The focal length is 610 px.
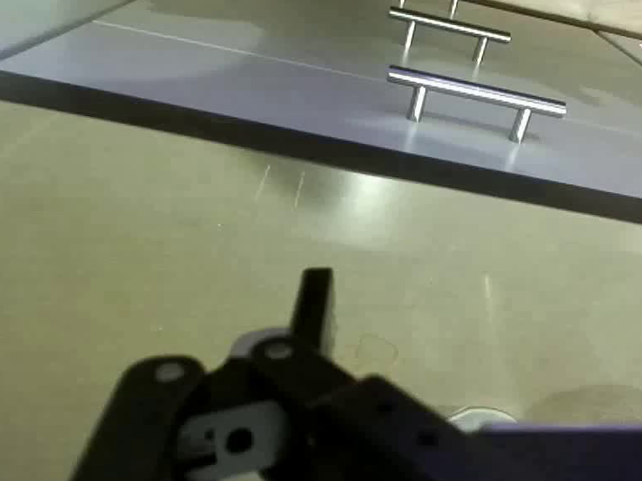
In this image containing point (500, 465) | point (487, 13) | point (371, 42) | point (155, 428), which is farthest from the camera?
point (487, 13)

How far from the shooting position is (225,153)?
324 millimetres

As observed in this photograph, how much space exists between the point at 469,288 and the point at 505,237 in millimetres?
38

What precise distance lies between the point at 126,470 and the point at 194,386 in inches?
0.83

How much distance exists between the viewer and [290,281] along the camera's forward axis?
358 mm

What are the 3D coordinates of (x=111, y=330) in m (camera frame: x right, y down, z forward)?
(-0.124, 0.054, 0.386)

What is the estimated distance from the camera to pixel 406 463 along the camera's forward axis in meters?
0.080

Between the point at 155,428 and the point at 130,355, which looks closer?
the point at 155,428

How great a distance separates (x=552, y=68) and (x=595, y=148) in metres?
0.286

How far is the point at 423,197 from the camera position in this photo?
0.323 m

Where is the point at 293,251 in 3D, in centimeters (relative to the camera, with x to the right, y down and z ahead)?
(-1.5, 0.6, 34.7)

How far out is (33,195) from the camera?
13.57 inches

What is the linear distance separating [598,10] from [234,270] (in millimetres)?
1013

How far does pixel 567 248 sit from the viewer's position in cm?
33.3

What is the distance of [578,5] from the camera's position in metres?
1.079

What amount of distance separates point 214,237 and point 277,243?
0.035m

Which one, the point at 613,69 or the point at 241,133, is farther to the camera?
the point at 613,69

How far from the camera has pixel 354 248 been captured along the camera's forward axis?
1.126 feet

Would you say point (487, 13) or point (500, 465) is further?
point (487, 13)

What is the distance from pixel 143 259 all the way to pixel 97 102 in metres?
0.088

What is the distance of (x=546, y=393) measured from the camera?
0.386 metres

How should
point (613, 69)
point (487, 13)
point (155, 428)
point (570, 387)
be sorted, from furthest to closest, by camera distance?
point (487, 13), point (613, 69), point (570, 387), point (155, 428)

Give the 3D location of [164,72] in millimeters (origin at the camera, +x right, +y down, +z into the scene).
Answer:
(-99, -108, 407)
